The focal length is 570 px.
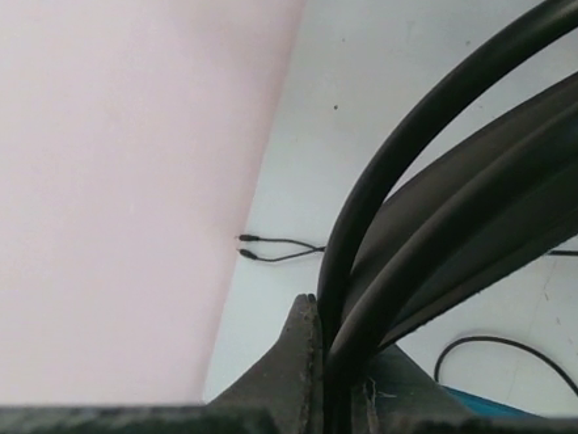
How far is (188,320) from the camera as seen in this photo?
0.730 metres

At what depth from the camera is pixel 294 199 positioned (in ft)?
2.076

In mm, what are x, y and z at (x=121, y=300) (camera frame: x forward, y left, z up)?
(669, 191, -97)

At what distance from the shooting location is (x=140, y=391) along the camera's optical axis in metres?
0.734

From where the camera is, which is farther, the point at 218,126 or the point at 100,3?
the point at 218,126

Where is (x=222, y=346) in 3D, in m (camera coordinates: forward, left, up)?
(0.739, 0.085, -0.169)

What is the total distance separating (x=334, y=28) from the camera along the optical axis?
59.5 centimetres

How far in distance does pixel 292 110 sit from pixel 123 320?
31.5 centimetres

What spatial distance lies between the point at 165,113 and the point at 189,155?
0.180ft

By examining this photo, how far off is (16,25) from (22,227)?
0.622ft

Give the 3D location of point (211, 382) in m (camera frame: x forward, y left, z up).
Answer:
(0.755, 0.101, -0.220)

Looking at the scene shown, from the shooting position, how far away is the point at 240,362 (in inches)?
27.62

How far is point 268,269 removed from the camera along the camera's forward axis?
66.5cm

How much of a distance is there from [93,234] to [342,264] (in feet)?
1.849

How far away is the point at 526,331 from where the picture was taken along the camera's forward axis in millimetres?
392

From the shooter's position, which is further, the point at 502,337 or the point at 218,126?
the point at 218,126

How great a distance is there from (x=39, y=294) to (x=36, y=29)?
26.6cm

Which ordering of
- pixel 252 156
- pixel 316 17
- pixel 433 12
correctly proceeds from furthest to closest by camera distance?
1. pixel 252 156
2. pixel 316 17
3. pixel 433 12

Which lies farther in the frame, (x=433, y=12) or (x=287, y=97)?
(x=287, y=97)

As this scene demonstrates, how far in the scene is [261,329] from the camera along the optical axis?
670 millimetres

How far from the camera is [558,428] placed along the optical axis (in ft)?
0.104

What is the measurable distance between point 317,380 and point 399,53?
473mm

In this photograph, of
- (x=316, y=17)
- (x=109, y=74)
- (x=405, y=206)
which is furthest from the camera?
(x=316, y=17)
